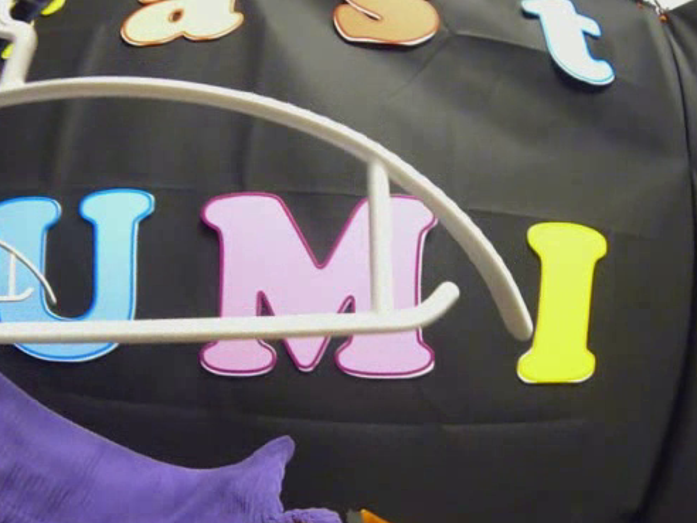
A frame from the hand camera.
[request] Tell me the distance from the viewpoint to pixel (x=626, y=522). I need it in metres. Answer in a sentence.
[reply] The depth is 0.654m.
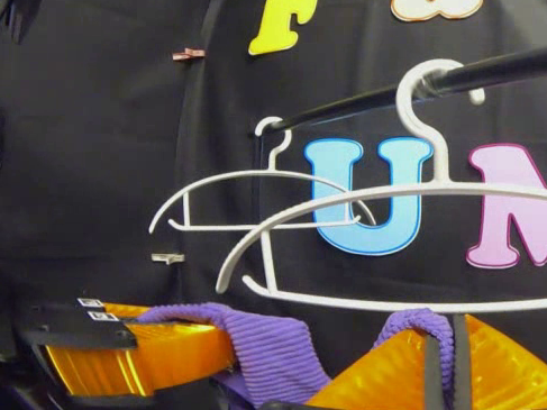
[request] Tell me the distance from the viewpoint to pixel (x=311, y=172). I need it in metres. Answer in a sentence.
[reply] The depth is 0.867m.
